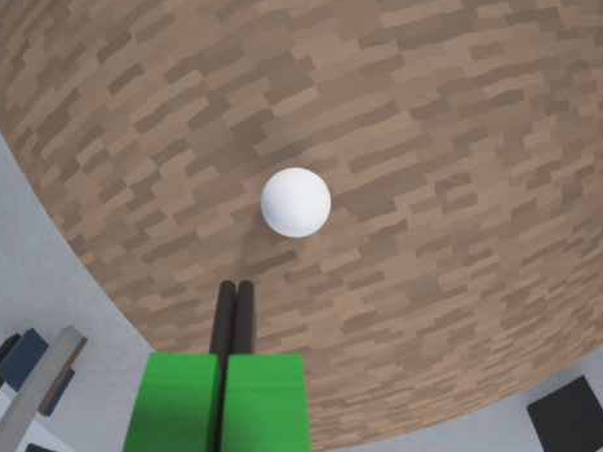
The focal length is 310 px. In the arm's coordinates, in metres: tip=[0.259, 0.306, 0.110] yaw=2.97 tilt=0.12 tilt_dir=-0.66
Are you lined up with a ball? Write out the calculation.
Ball: pixel (296, 202)
Going straight down, the gripper lands at: (265, 207)
Error right in the picture ≈ 0.017 m
Error up in the picture ≈ 0.007 m
Picture right, in the arm's axes = (cos(yaw), sin(yaw)) = (cos(2.97), sin(2.97)) = (-0.985, 0.171)
Picture up, in the arm's axes = (-sin(yaw), cos(yaw)) = (-0.171, -0.985)
Move = error right × picture right + error up × picture up = 0.017 × (-0.985, 0.171) + 0.007 × (-0.171, -0.985) = (-0.018, -0.004) m
New position = tip + move = (0.259, 0.306) + (-0.018, -0.004) = (0.241, 0.302) m
Distance to move = √((-0.018)² + (-0.004)²) = 0.018 m
Lined up (within 0.02 m)? 0.018 < 0.02, so yes
